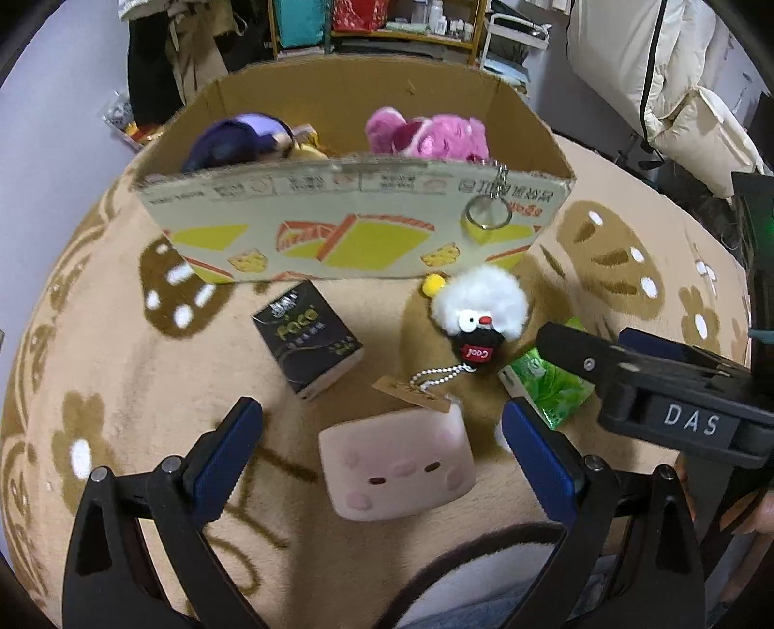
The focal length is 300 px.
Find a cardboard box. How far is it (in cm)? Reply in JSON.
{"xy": [356, 215], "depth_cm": 15.1}
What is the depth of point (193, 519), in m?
0.05
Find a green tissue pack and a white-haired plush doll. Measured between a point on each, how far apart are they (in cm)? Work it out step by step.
Green tissue pack: at (555, 392), depth ≈ 16.2 cm
White-haired plush doll: at (482, 307), depth ≈ 17.3 cm
Offset in the image plane ≈ 7.3 cm
Depth offset = 17.3 - 16.2 = 1.1 cm
Straight-line distance = √(offset in the image plane² + depth offset²) = √(7.3² + 1.1²) = 7.4 cm
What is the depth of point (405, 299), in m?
0.21
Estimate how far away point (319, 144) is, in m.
0.24
